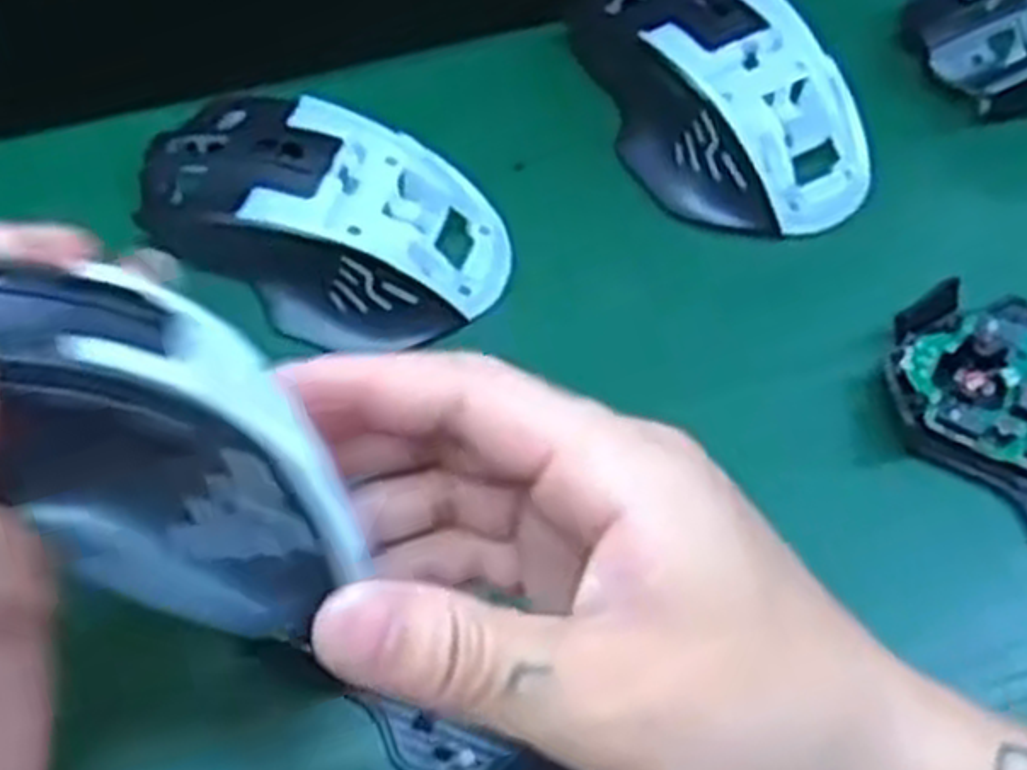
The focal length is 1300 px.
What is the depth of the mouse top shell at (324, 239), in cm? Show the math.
Opposite edges: (176, 127), (471, 325)
True size ≈ 10.8 cm
Apparent size = √((471 - 176)² + (325 - 127)²) = 355 px
Distance = focal length · true size / apparent size = 1300 · 10.8 / 355 = 39.5 cm
